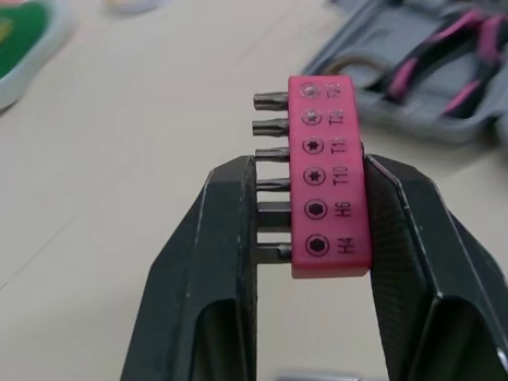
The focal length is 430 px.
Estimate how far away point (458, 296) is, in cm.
5.8
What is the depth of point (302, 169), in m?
0.09
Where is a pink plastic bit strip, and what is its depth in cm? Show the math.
Position in the image: (331, 247)
Endpoints: (290, 177), (363, 175)
Size in pixels = √((363 - 290)² + (177 - 175)²) = 73 px
Real size ≈ 1.5 cm
Distance from the camera = focal length × real size / size in pixels = 430 × 1.5 / 73 = 8.8 cm
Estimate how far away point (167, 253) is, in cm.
6.5
